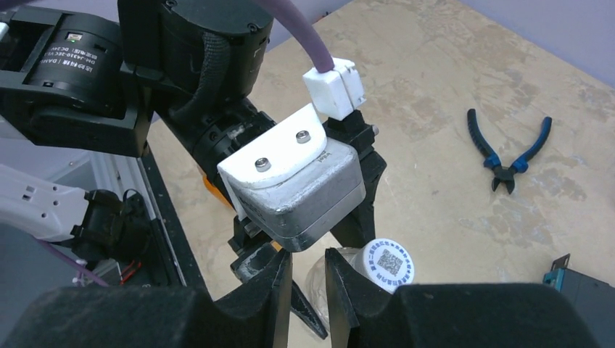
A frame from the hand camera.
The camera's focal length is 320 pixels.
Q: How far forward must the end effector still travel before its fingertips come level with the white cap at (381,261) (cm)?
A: I'd say 0.6 cm.
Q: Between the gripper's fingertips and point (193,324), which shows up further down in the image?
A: In the image, point (193,324) appears further down.
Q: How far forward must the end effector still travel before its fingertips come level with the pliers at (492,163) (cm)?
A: I'd say 26.8 cm.
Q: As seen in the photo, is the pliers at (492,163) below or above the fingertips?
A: In the photo, the pliers at (492,163) is above the fingertips.
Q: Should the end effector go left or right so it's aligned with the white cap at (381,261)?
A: My answer: right.
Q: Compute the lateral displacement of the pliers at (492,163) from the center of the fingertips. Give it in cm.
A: Approximately 26.9 cm right.
